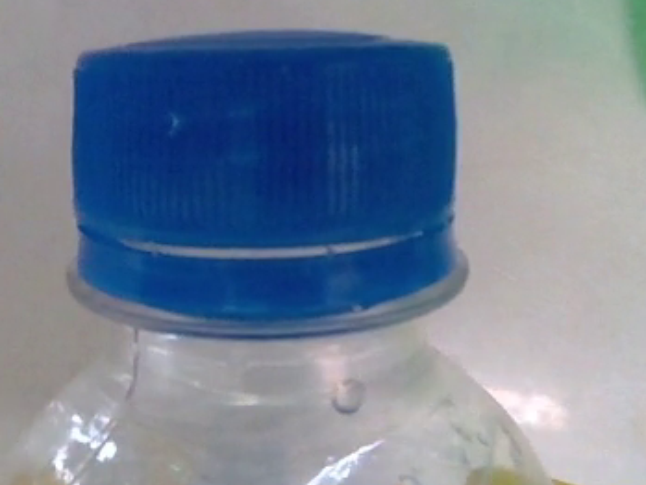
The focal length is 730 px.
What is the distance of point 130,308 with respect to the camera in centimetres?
9.1

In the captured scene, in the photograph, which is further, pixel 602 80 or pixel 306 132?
pixel 602 80

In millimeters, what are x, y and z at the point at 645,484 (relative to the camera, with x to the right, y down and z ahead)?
(58, 44, 138)

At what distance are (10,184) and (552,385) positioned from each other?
9.3 centimetres

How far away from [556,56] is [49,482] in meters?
0.089

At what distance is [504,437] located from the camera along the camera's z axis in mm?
121

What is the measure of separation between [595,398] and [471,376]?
0.079ft

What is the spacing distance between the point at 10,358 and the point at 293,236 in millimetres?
54

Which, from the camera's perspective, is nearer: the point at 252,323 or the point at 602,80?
the point at 252,323

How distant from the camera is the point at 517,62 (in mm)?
108

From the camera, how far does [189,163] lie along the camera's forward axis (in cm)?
8.0

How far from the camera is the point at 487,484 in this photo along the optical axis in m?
0.086

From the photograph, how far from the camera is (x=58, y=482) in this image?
0.079m

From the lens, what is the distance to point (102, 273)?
0.299 ft

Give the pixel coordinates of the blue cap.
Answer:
(265, 178)

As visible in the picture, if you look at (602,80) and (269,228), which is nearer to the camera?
(269,228)

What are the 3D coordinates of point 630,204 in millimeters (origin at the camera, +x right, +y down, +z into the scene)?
(48, -6, 119)

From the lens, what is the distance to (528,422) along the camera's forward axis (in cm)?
12.9
